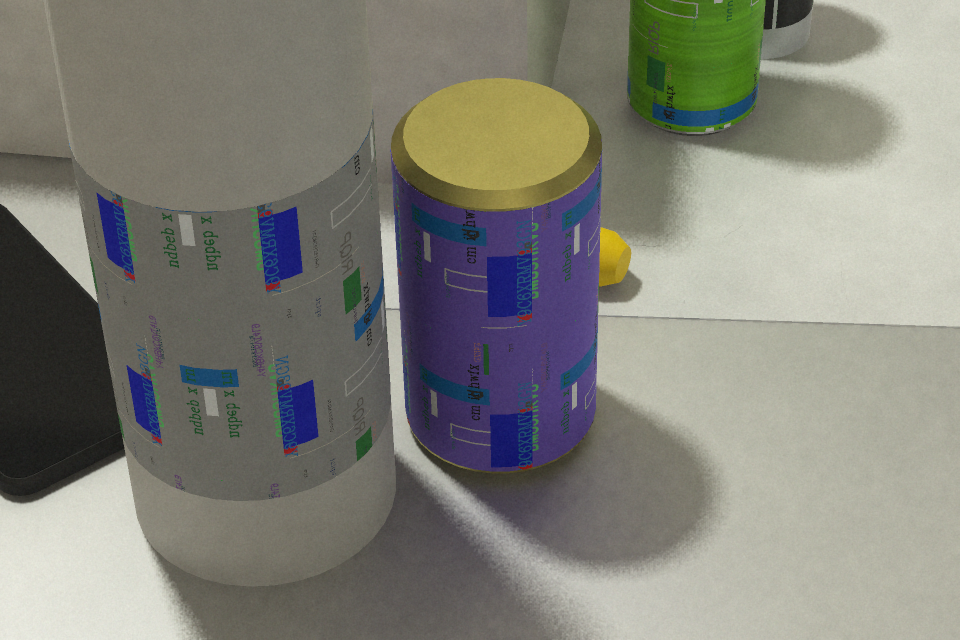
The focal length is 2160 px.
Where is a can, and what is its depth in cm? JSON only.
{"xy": [498, 272], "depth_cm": 66.6}
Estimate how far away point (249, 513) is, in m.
0.673
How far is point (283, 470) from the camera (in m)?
0.662
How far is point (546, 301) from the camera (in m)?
0.679
